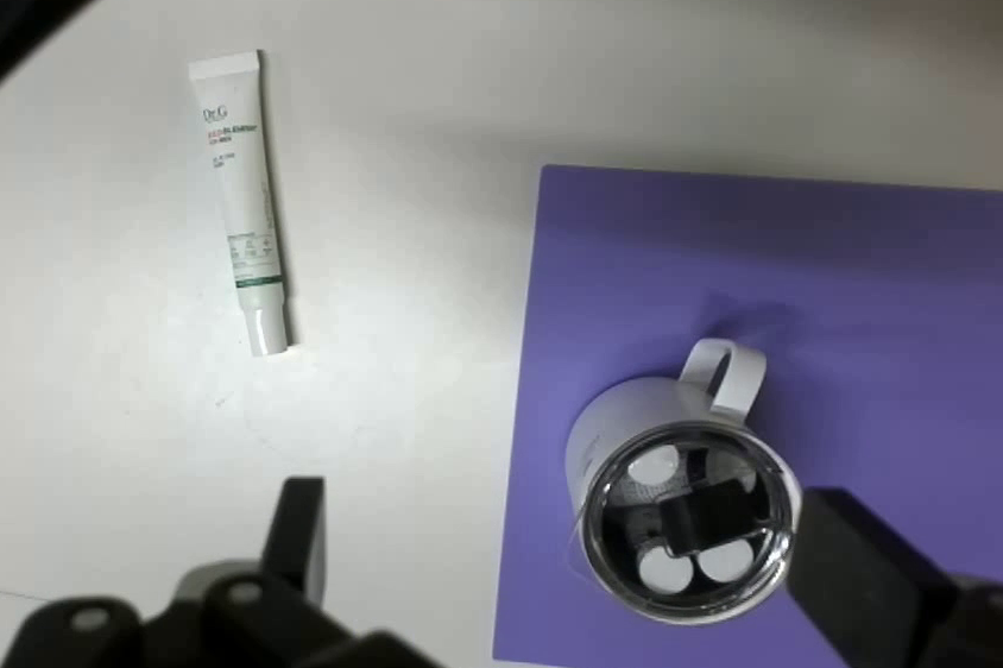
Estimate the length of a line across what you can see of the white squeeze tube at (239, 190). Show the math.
Actual span ≈ 14.3 cm
Edge pixels: (225, 57), (258, 356)
Span in the image = √((258 − 225)² + (356 − 57)²) = 301 px
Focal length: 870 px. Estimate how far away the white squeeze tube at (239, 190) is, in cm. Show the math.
Distance from the camera = focal length × actual span / span in the image = 870 × 14.3 / 301 = 41.3 cm
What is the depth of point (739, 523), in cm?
34.4
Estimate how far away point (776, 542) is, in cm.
34.4
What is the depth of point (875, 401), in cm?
42.0
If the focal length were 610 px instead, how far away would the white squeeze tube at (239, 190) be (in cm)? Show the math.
Distance from the camera = focal length × actual span / span in the image = 610 × 14.3 / 301 = 29.0 cm
